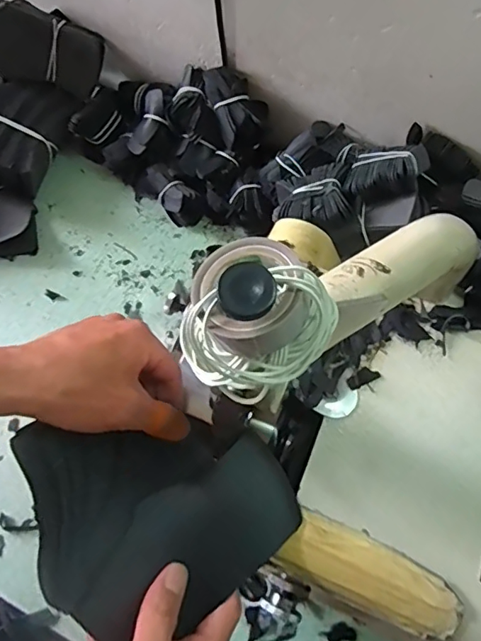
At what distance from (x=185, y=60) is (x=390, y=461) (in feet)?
1.59

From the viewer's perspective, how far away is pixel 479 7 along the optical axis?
340 millimetres

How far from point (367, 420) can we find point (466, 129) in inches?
12.04

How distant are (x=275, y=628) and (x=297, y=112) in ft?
1.69

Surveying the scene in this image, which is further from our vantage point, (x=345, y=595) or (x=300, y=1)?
(x=300, y=1)

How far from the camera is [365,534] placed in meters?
0.37

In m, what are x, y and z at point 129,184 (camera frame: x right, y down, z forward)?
(-0.137, -0.175, 0.621)

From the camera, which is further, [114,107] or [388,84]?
[114,107]

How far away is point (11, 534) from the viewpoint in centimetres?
51.2

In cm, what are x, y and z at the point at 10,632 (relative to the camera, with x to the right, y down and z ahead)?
(-19.0, 25.4, 49.3)

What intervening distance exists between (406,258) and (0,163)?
0.47 m

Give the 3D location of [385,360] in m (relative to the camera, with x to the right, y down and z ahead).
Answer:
(0.118, 0.029, 0.402)

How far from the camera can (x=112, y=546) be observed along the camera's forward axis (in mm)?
340

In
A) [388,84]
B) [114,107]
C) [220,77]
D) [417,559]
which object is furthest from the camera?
[114,107]

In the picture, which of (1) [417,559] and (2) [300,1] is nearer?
(1) [417,559]

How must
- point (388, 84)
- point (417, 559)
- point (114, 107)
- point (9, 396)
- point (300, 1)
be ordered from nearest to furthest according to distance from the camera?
point (9, 396), point (417, 559), point (300, 1), point (388, 84), point (114, 107)

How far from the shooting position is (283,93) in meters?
0.54

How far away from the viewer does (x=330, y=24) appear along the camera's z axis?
1.372 ft

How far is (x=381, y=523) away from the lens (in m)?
0.37

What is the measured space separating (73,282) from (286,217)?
0.27 metres

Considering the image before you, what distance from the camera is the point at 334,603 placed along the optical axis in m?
0.48

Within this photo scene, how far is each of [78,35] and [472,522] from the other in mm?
630

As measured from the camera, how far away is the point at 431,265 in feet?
1.02
